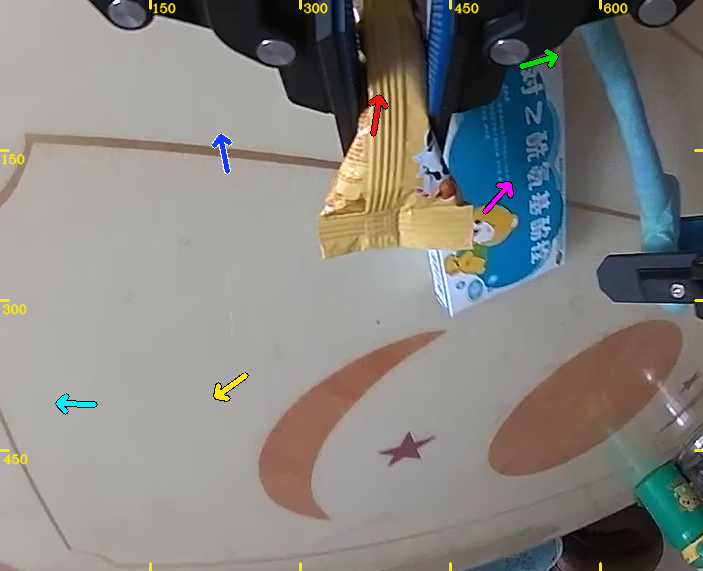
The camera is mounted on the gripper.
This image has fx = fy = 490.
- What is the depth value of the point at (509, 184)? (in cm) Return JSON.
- {"result_cm": 16.8}
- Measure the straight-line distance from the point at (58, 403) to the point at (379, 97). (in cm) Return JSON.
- {"result_cm": 21.0}
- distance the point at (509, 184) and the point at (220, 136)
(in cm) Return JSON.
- {"result_cm": 10.4}
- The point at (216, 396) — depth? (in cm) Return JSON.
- {"result_cm": 22.9}
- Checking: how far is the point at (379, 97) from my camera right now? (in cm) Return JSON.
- {"result_cm": 9.6}
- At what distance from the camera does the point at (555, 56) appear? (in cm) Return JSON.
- {"result_cm": 14.3}
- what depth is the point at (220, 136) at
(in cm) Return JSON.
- {"result_cm": 15.3}
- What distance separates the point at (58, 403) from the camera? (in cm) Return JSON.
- {"result_cm": 20.3}
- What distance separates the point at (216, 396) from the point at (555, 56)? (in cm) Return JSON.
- {"result_cm": 20.9}
